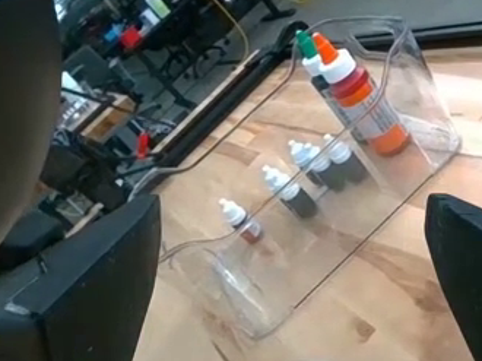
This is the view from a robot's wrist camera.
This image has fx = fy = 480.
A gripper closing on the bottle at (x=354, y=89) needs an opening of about thirty-two millimetres.
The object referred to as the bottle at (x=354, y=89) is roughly one hundred fourteen millimetres long.
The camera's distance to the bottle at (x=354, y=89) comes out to three hundred eighty millimetres.
